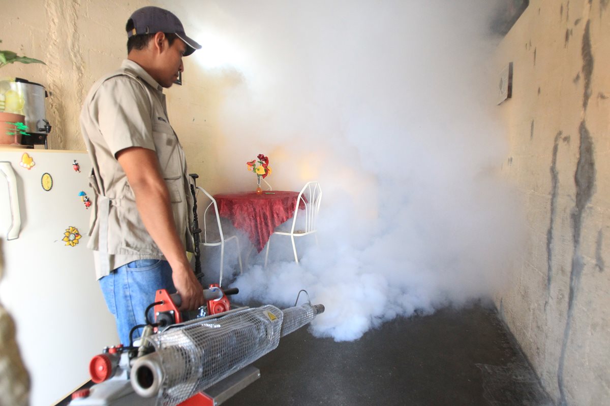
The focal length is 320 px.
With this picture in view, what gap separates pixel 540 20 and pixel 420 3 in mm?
1410

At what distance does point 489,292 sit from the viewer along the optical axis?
2561mm

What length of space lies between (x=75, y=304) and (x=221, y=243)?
1.31 m

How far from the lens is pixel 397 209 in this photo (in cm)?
371

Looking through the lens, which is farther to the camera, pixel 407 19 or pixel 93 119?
pixel 407 19

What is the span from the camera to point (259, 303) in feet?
8.63

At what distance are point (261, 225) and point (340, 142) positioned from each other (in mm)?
1633

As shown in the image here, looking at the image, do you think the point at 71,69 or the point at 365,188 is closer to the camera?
the point at 71,69

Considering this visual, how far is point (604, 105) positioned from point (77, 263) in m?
2.32

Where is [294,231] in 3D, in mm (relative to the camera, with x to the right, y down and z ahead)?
(-103, 284, 3170)

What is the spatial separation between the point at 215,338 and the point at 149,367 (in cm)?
15

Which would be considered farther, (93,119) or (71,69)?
(71,69)

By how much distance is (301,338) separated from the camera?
2.12 metres

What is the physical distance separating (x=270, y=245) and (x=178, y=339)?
2.94m

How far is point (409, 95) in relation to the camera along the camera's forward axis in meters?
3.17

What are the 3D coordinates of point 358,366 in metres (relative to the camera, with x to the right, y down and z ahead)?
(0.30, 0.92, 1.82)

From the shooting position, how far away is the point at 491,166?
2.55 metres

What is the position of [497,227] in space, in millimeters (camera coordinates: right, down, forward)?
(1359, 174, 2268)

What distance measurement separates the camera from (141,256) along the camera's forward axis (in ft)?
2.97

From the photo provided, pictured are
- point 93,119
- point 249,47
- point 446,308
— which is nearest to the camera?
point 93,119

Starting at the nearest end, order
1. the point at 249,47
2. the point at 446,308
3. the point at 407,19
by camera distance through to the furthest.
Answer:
1. the point at 446,308
2. the point at 407,19
3. the point at 249,47

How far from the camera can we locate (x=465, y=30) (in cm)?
277

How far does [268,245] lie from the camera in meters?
3.25
